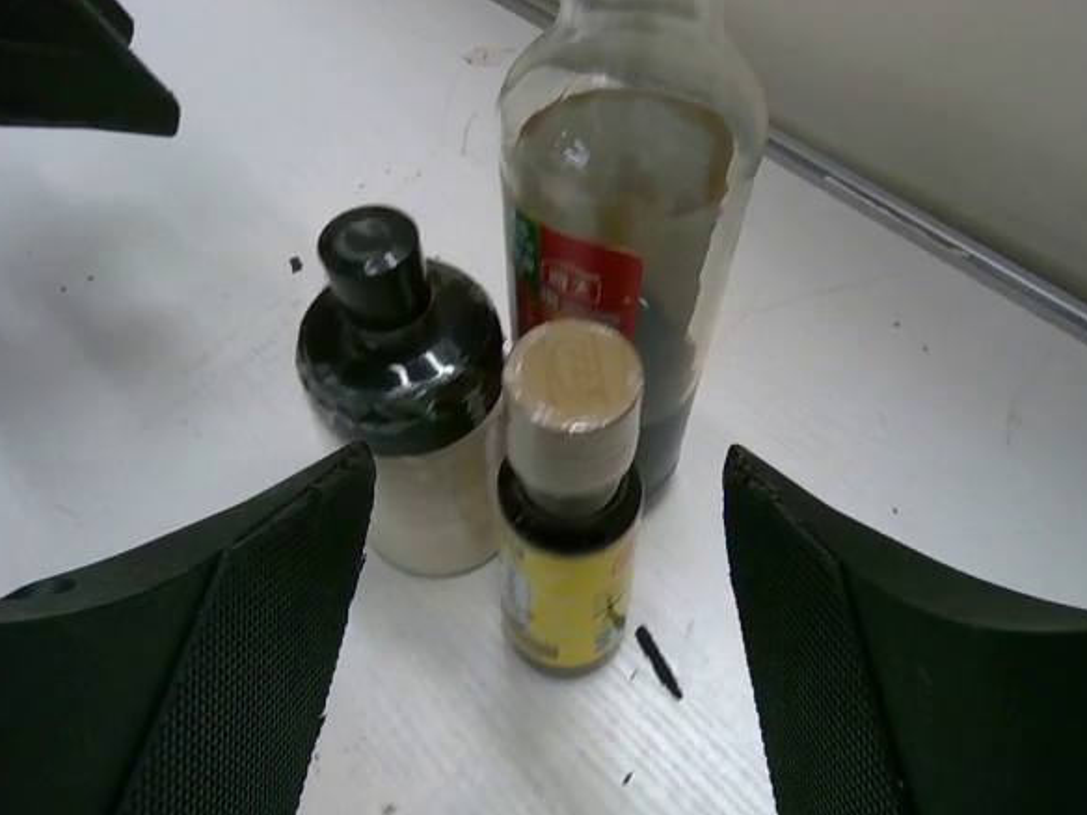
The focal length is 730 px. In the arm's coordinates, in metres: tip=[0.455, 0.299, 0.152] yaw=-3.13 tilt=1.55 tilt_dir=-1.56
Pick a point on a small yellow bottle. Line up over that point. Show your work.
Small yellow bottle: pixel (568, 486)
Spot straight below the gripper: (544, 462)
Offset right in the image ≈ 0.005 m
Offset up in the image ≈ -0.003 m
Image right, in the arm's axes = (cos(yaw), sin(yaw)) = (cos(-3.13), sin(-3.13)) = (-1.000, -0.012)
Image up, in the arm's axes = (-sin(yaw), cos(yaw)) = (0.012, -1.000)
Move = offset right × image right + offset up × image up = 0.005 × (-1.000, -0.012) + (-0.003) × (0.012, -1.000) = (-0.005, 0.003) m
New position = tip + move = (0.455, 0.299) + (-0.005, 0.003) = (0.450, 0.302) m
Distance to move = √((-0.005)² + 0.003²) = 0.006 m
Already lined up (within 0.02 m)? 0.006 < 0.02, so yes
